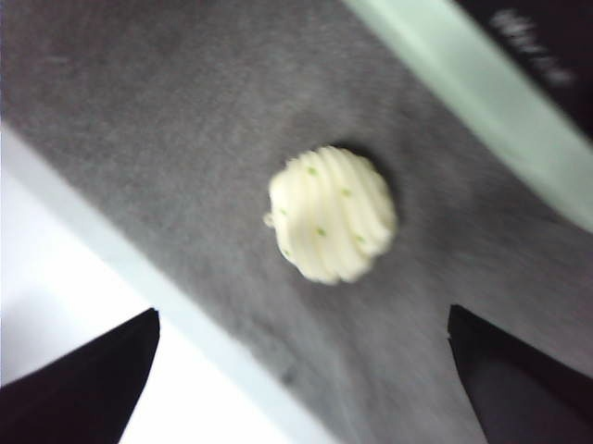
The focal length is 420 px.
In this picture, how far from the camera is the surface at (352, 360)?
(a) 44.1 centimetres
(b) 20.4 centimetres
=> (b) 20.4 centimetres
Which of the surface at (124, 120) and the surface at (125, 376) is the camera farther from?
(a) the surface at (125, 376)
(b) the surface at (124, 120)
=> (b) the surface at (124, 120)
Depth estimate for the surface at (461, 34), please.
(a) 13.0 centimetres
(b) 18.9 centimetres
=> (a) 13.0 centimetres
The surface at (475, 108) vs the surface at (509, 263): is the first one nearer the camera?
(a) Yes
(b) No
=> (a) Yes
